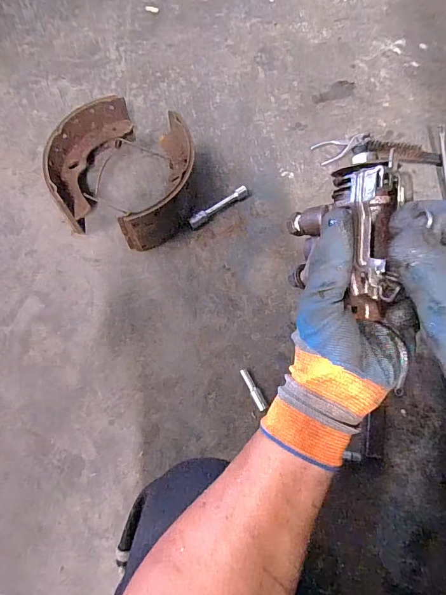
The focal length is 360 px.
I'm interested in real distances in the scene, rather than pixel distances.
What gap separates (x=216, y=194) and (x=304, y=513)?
671 mm

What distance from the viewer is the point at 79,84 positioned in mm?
890

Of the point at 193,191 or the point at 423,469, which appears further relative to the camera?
the point at 193,191

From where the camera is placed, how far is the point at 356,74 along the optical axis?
3.084 ft

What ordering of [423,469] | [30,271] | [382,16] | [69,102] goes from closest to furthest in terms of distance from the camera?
[423,469]
[30,271]
[69,102]
[382,16]

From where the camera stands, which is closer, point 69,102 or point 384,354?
point 384,354

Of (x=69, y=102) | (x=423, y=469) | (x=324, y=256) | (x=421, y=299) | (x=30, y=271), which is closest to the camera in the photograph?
(x=421, y=299)

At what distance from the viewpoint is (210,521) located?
0.240m

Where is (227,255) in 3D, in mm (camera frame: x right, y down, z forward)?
(10, -88, 753)

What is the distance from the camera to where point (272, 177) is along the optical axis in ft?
2.721

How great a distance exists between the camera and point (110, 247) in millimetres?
753

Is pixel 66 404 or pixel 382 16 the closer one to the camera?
pixel 66 404

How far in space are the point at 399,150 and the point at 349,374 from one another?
764mm

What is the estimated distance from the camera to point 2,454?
619 millimetres

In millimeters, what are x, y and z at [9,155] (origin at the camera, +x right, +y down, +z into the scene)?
(-481, -319, 814)

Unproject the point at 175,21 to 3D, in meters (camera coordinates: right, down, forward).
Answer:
(-0.131, -0.754, 0.991)

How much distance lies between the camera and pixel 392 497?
62.8 cm

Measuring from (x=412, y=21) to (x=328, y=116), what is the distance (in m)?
0.469

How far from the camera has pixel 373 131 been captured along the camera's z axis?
0.876 m

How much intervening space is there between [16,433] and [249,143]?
76.8 cm

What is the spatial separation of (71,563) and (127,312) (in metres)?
0.417

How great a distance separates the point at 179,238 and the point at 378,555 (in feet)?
2.194

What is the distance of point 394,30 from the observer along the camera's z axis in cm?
100.0
